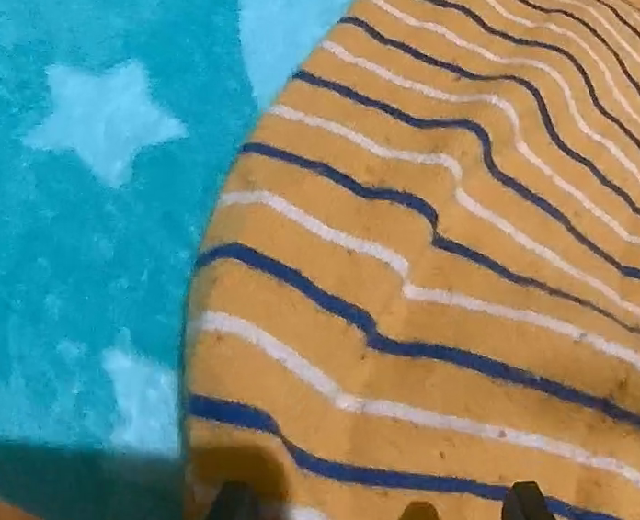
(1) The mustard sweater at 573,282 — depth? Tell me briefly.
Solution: The mustard sweater at 573,282 sits 18.5 centimetres from the camera.
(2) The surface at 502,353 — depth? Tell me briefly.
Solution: The surface at 502,353 sits 16.0 centimetres from the camera.
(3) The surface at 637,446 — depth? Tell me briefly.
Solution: The surface at 637,446 sits 16.0 centimetres from the camera.
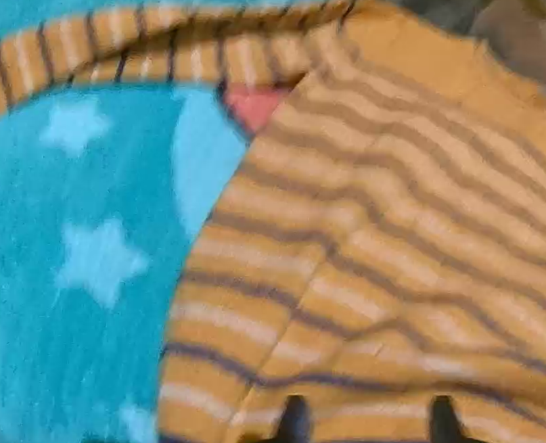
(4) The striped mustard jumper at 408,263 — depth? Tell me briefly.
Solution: The striped mustard jumper at 408,263 sits 24.3 centimetres from the camera.
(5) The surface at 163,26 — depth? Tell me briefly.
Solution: The surface at 163,26 sits 29.4 centimetres from the camera.
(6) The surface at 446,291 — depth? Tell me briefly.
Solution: The surface at 446,291 sits 23.5 centimetres from the camera.
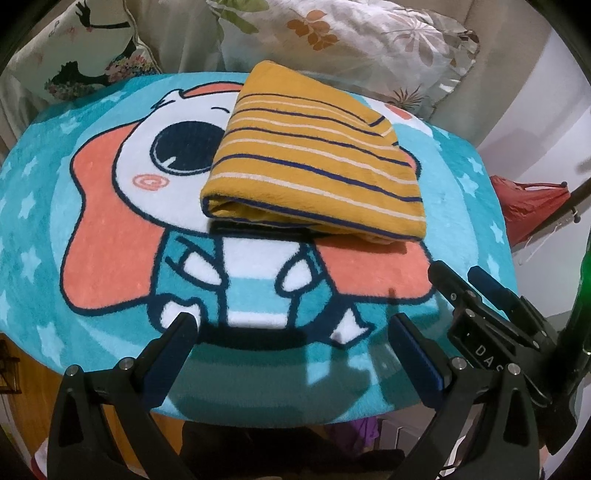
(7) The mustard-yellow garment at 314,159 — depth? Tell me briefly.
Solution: The mustard-yellow garment at 314,159 sits 18.3 centimetres from the camera.
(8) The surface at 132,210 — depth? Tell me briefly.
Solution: The surface at 132,210 sits 19.1 centimetres from the camera.
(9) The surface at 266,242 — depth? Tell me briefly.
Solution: The surface at 266,242 sits 20.7 centimetres from the camera.
